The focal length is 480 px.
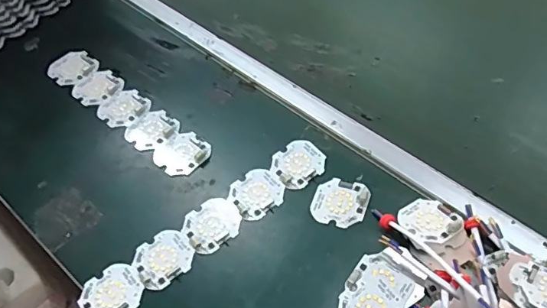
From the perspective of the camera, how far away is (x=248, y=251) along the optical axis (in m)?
0.404

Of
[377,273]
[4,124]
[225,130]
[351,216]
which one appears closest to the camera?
[377,273]

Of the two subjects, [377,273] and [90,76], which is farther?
[90,76]

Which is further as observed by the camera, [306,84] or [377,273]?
[306,84]

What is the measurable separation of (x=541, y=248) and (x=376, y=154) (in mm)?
165

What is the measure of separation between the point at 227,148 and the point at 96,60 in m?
0.210

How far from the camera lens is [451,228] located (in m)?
0.371

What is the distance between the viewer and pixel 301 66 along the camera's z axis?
1.769 ft

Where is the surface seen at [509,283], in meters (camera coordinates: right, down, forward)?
(0.169, 0.093, 0.316)

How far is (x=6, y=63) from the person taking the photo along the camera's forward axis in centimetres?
61.9

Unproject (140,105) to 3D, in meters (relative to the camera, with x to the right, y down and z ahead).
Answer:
(-0.132, -0.048, 0.526)

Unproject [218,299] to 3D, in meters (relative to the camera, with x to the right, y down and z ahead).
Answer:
(-0.042, 0.117, 0.382)

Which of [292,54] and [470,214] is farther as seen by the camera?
[292,54]

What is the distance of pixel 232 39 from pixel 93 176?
8.91 inches

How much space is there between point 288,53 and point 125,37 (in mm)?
189

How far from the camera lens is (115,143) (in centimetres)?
49.9

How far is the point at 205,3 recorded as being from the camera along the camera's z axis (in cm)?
63.0

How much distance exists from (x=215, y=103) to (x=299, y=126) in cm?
9.8

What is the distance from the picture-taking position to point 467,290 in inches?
12.46

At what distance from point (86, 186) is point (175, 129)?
9.7 cm

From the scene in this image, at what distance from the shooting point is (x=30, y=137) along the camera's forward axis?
53.4cm

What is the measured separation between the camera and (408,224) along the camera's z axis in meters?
0.377

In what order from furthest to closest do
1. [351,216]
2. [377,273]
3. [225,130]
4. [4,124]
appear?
[4,124]
[225,130]
[351,216]
[377,273]
